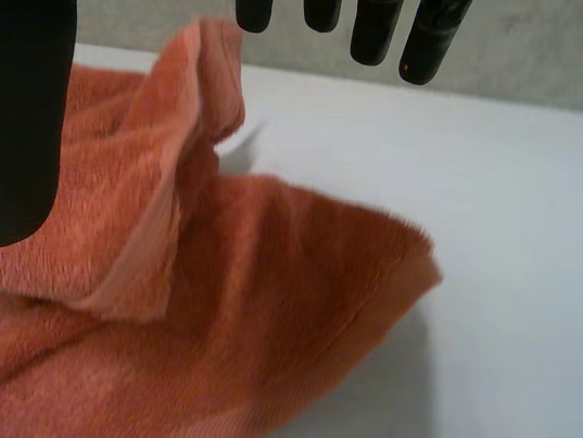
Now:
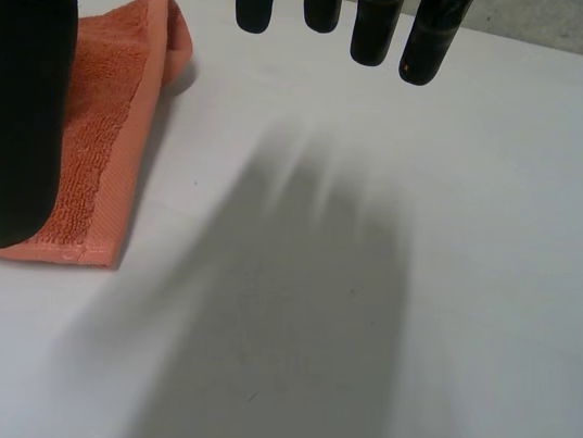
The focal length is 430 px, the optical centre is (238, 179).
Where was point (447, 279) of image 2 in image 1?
[485, 399]
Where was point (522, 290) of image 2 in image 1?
[566, 406]
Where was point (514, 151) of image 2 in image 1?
[528, 235]
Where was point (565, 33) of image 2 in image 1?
[554, 92]
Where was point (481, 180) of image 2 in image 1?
[501, 274]
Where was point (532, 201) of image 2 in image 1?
[556, 293]
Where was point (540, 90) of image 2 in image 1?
[541, 158]
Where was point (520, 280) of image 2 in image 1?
[561, 394]
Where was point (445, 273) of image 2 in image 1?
[482, 391]
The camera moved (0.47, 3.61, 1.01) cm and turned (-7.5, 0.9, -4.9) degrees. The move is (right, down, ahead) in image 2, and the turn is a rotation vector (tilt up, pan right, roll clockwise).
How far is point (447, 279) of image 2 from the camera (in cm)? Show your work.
In image 1: (485, 399)
Lens distortion: small
Without the rotation = (485, 399) rotated by (7.5, -0.9, 4.9) degrees = (446, 349)
Shift in y = 349 - 279 = 70 px
Pixels from centre = 349 - 179 = 170 px
Depth = (focal length * move down - pixels from centre * move ahead) / shift = (430 * 3.61 - 170 * 1.01) / 70 = (1552.3 - 171.7) / 70 = 1380.6 / 70 = 19.7 cm
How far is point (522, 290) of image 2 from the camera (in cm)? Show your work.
In image 1: (566, 406)
Lens distortion: small
Without the rotation = (566, 406) rotated by (7.5, -0.9, 4.9) degrees = (519, 361)
Shift in y = 361 - 290 = 71 px
Pixels from centre = 361 - 179 = 182 px
Depth = (focal length * move down - pixels from centre * move ahead) / shift = (430 * 3.61 - 182 * 1.01) / 71 = (1552.3 - 183.82) / 71 = 1368.48 / 71 = 19.3 cm
